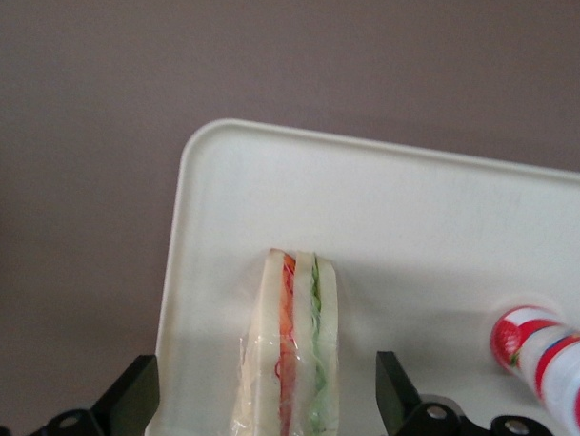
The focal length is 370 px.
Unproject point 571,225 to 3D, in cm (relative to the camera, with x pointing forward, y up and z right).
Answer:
(24.6, -0.5, 19.0)

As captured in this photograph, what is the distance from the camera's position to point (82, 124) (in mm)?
268

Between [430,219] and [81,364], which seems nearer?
[430,219]

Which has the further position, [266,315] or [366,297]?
[366,297]

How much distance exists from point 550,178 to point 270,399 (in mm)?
227

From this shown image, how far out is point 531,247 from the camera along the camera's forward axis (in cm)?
24.9

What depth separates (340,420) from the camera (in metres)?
0.264

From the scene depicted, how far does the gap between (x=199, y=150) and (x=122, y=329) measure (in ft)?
0.476

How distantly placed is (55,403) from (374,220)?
0.277 metres

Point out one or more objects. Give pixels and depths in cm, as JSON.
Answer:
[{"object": "tray", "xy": [413, 228], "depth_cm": 25.3}, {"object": "sandwich", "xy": [291, 362], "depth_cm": 19.1}]

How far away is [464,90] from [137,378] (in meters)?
0.253

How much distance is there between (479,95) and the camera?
248 mm

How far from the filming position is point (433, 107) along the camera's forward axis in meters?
0.250

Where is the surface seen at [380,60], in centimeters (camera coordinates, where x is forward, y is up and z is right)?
(25.1, 10.7, 6.2)

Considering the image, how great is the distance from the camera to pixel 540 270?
0.817 feet

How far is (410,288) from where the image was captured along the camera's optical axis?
255mm

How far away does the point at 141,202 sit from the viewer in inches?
10.54

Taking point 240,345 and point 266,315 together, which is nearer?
point 266,315
